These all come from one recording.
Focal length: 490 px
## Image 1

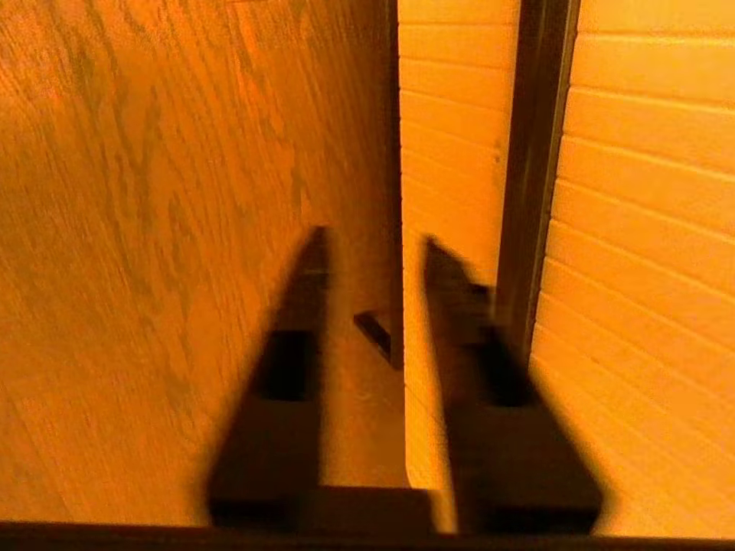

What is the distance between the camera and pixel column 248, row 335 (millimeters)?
It's roughly 519 mm from the lens.

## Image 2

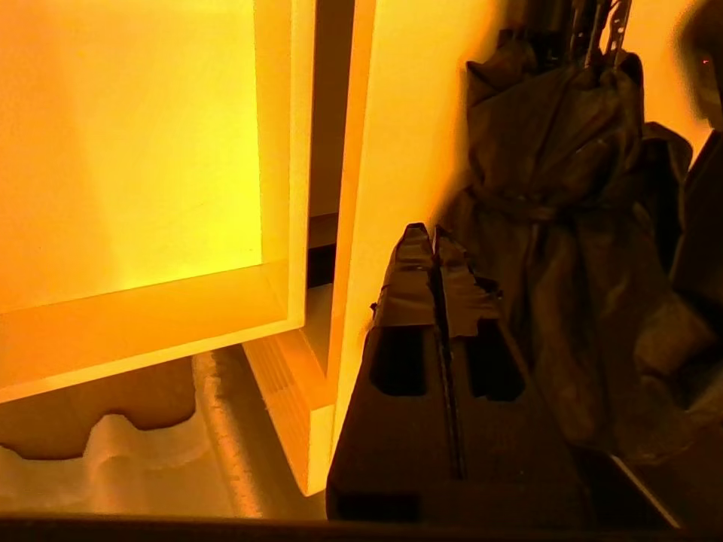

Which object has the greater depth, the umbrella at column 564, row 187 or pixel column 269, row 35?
Probably pixel column 269, row 35.

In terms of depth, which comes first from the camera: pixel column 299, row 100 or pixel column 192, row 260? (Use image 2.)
Pixel column 299, row 100 is closer.

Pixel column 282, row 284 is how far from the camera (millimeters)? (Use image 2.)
347 mm.

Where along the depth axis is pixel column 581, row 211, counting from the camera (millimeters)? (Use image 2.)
Its depth is about 208 mm.

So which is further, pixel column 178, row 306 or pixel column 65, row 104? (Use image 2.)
Pixel column 178, row 306 sits farther back.

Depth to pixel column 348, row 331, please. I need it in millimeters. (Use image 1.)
Its depth is about 582 mm.

